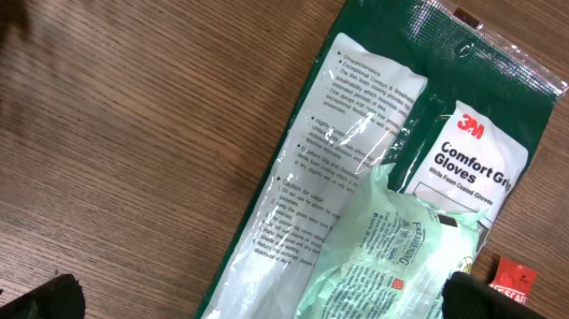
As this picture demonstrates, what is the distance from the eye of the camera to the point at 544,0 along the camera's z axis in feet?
0.671

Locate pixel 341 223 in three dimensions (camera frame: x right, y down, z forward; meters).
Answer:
(0.029, 0.033, 0.179)

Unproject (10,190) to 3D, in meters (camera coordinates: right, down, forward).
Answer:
(-0.132, 0.015, 0.159)

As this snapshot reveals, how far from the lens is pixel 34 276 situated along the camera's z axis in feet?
0.536

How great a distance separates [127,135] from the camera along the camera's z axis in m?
0.167

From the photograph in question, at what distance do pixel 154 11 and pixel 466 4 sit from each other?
0.539 feet

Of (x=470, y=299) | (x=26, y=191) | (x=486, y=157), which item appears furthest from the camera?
(x=486, y=157)

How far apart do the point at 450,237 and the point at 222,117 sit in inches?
4.78

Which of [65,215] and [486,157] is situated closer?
[65,215]

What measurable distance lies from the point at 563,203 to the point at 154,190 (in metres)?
0.237

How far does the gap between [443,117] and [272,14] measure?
0.102 m

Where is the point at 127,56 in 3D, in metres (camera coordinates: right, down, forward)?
(-0.076, -0.050, 0.165)

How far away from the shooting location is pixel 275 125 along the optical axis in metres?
0.180

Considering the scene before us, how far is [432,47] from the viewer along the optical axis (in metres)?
0.190

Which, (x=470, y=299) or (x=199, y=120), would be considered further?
(x=199, y=120)

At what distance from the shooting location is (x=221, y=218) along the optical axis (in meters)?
0.178

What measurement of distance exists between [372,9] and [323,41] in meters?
0.030

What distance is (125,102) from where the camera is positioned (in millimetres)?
166

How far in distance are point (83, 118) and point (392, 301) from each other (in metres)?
0.167

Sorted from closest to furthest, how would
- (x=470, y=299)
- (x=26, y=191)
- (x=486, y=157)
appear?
(x=470, y=299) < (x=26, y=191) < (x=486, y=157)

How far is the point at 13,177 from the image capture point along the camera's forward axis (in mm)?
159

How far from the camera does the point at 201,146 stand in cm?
17.4
